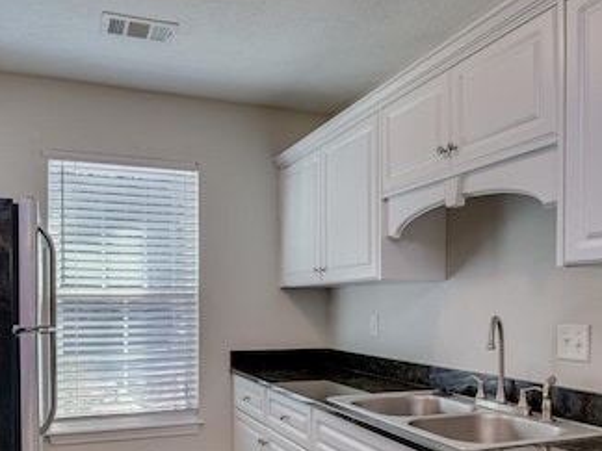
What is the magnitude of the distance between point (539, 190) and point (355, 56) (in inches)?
56.7

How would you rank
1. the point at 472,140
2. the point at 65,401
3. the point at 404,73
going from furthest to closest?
the point at 65,401 → the point at 404,73 → the point at 472,140

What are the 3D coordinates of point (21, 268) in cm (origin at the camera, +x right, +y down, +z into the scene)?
(-108, 17, 225)

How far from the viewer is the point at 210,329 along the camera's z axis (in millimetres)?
3420

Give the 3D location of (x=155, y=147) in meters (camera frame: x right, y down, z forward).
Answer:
(-0.83, -0.43, 3.41)

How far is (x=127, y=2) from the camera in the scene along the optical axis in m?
2.40

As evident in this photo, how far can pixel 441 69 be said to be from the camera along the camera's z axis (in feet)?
7.06

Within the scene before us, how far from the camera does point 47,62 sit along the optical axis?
299 centimetres

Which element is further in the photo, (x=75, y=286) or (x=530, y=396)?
(x=75, y=286)

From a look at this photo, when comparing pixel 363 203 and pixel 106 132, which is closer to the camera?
pixel 363 203

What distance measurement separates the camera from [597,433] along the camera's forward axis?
1.72 m

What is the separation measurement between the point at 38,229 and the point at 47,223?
0.85 m

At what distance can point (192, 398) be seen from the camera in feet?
11.0

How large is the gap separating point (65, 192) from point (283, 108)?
4.50ft

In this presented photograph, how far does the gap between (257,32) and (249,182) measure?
44.1 inches

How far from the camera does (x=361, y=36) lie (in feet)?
8.82

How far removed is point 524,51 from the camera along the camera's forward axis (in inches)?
71.2

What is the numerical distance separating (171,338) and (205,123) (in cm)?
127

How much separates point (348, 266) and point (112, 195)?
142cm

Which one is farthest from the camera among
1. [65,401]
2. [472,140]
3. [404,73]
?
[65,401]

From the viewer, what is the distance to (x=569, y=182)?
1618 millimetres

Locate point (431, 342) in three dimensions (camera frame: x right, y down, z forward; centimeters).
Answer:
(59, 54, 264)

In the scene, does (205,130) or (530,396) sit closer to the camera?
(530,396)
